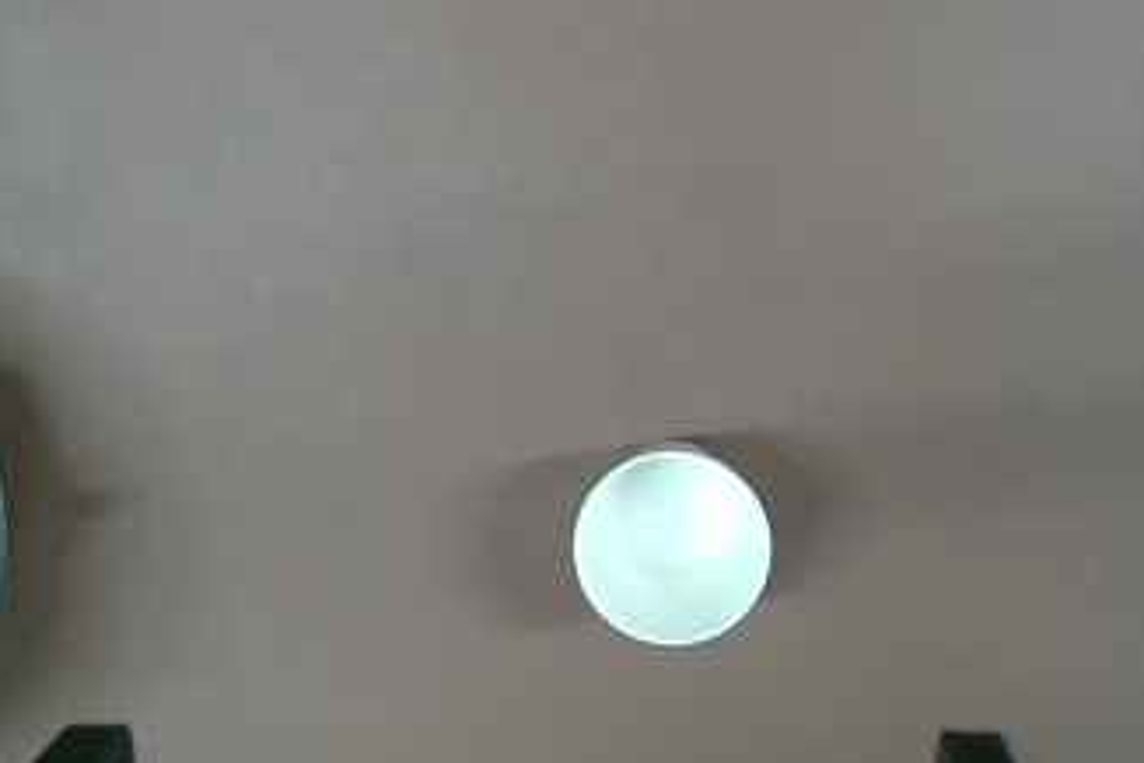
[request] 20 cm wide hole, the cup at x=673, y=537 pass or not
[reply] Yes.
[request] Quick one: depth of the cup at x=673, y=537? Answer in a sentence.
[reply] I'd say 58.1 cm.
